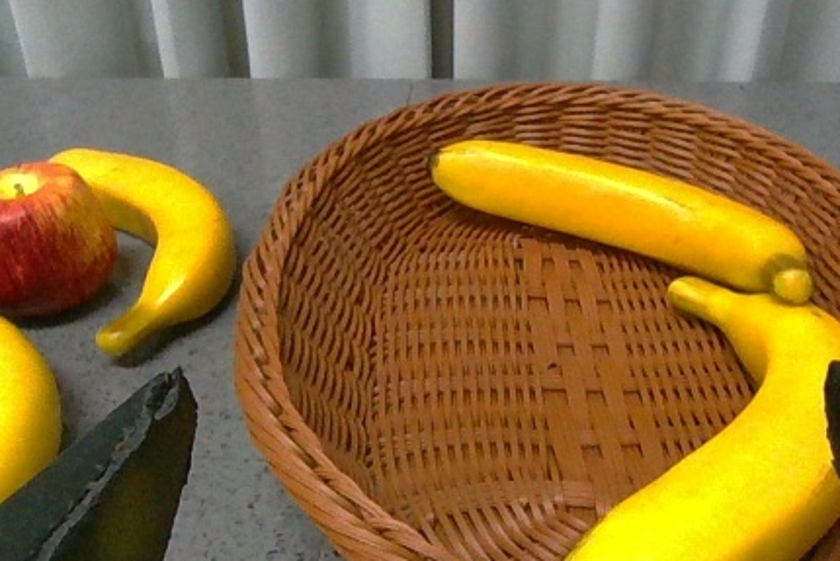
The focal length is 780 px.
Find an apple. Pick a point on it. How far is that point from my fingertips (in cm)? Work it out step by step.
Where the fingertips would meet: at (483, 391), depth ≈ 10.0 cm
Apple: at (28, 231), depth ≈ 34.2 cm
Ahead = object depth - fingertip depth = 34.2 - 10.0 = 24.2 cm
Right of the fingertips ≈ -18.2 cm
Down from the fingertips ≈ -1.6 cm
Distance = sqrt(ahead^2 + right^2 + down^2) = sqrt(24.2^2 + (-18.2)^2 + (-1.6)^2) = 30.3 cm
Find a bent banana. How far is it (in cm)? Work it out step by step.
Pixel: (663, 217)
Edge pixels: (438, 152), (808, 265)
Size in pixels = sqrt((808 - 438)^2 + (265 - 152)^2) = 387 px
Real size ≈ 17.9 cm
Depth = focal length * real size / size in pixels = 780 * 17.9 / 387 = 36.1 cm
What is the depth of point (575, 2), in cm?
65.4
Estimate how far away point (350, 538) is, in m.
0.185
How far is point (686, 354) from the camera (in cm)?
32.8
